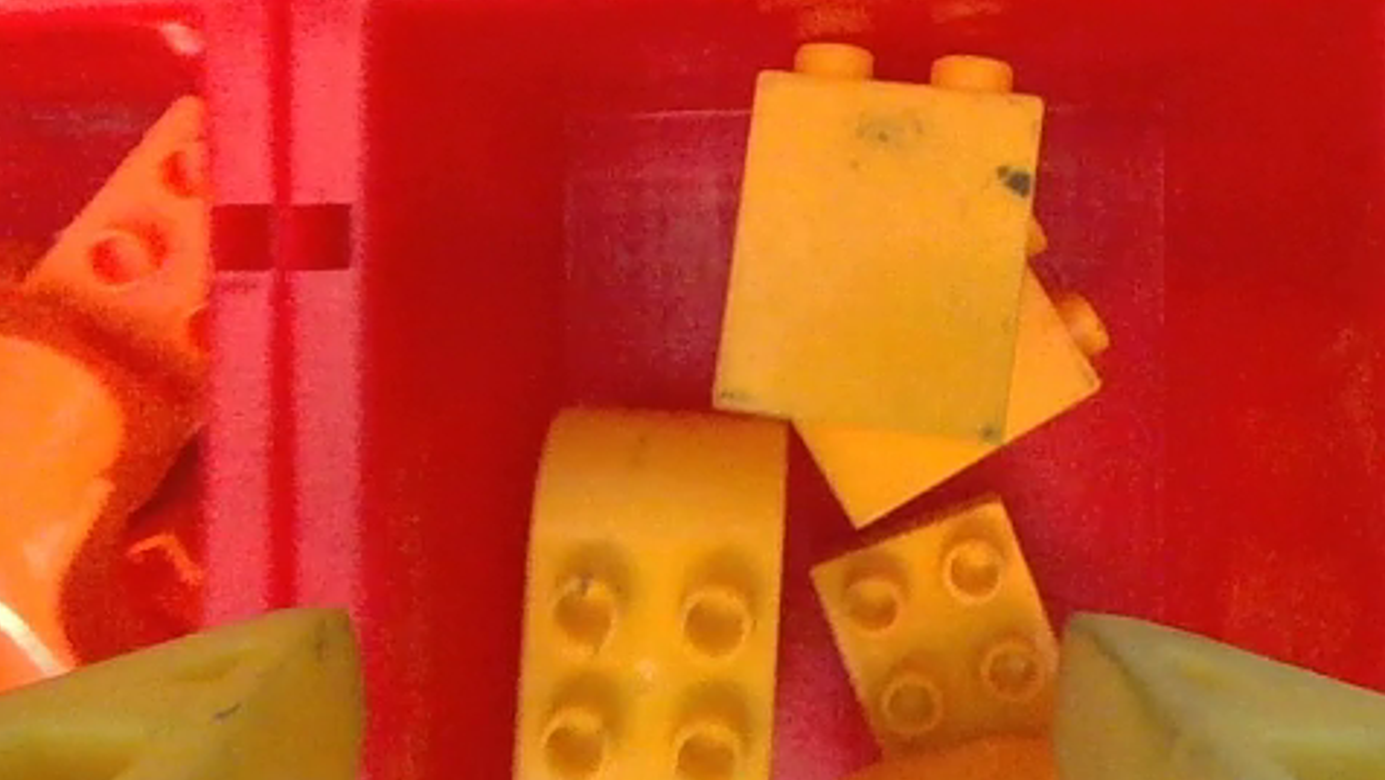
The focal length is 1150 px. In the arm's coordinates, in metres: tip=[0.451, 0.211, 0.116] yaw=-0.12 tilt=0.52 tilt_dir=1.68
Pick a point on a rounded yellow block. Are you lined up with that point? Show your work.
Rounded yellow block: at (656, 653)
Going straight down, the gripper lands at: (753, 555)
Error right in the image ≈ -0.011 m
Error up in the image ≈ -0.011 m
Image right, in the arm's axes = (cos(yaw), sin(yaw)) = (cos(-0.12), sin(-0.12)) = (0.993, -0.120)
Image up, in the arm's axes = (-sin(yaw), cos(yaw)) = (0.120, 0.993)
Move = error right × image right + error up × image up = -0.011 × (0.993, -0.120) + (-0.011) × (0.120, 0.993) = (-0.012, -0.010) m
Goal = tip + move = (0.451, 0.211) + (-0.012, -0.010) = (0.439, 0.201) m
Length of the move = √((-0.012)² + (-0.010)²) = 0.016 m
Lined up (within 0.02 m)? 0.016 < 0.02, so yes
